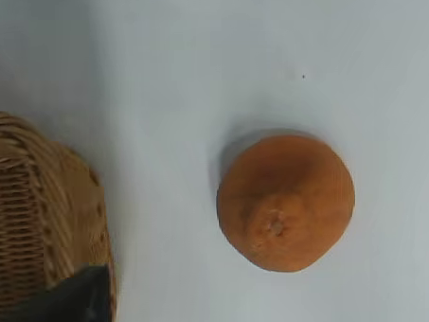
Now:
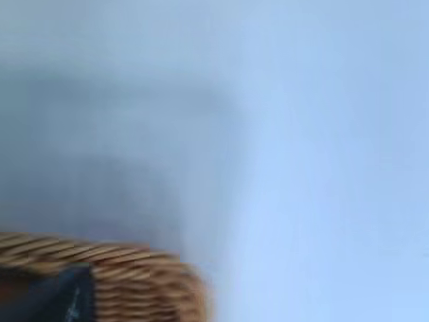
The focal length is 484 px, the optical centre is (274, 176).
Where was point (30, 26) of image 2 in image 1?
out of view
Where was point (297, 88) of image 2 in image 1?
out of view
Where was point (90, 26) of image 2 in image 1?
out of view
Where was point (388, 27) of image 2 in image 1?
out of view
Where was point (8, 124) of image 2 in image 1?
out of view
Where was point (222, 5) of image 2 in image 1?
out of view
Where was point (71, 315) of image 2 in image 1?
on the gripper
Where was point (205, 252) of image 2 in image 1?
[78, 135]
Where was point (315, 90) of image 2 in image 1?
out of view
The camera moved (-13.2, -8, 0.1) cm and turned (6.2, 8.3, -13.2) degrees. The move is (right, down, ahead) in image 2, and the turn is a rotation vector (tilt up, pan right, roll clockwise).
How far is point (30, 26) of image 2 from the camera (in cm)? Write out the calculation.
Match in image 1: out of view, so can't triangulate
Depth ≈ 32.6 cm
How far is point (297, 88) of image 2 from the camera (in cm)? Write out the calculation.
Match in image 1: out of view, so can't triangulate
Depth ≈ 32.5 cm
